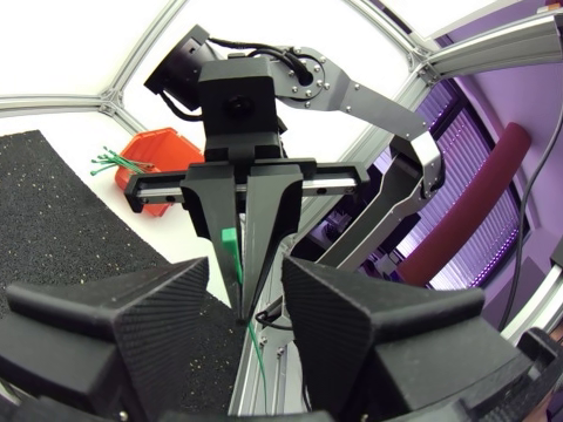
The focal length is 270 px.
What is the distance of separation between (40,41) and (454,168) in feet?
10.468

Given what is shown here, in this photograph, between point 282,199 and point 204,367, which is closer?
point 282,199

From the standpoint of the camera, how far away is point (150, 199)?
165mm

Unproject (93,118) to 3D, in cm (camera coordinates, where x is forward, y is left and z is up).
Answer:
(59.8, 54.2, 26.4)

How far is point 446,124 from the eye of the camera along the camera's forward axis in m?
2.224

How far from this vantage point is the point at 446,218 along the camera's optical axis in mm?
2038

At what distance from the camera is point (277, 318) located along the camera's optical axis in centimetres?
46.1

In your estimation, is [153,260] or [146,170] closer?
[153,260]

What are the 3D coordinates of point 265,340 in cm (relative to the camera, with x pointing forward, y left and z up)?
(42.1, 2.1, -22.4)

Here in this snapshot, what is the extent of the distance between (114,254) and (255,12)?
2.423 ft

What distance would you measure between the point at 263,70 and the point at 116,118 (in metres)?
0.790

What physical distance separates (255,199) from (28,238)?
13.13 inches

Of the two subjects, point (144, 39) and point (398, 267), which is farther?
point (398, 267)

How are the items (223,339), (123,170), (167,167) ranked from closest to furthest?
(223,339), (123,170), (167,167)

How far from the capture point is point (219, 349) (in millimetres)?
371

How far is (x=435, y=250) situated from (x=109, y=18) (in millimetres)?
2493

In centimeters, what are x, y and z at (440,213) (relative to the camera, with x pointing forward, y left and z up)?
(258.7, -177.8, -6.4)

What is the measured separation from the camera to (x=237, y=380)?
13.48 inches

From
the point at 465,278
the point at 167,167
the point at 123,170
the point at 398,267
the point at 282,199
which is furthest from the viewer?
the point at 465,278

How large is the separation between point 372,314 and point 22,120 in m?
0.685

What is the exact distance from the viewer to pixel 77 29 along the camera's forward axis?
14.67 inches

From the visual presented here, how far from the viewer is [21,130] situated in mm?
331

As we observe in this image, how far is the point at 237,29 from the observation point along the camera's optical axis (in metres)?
0.643
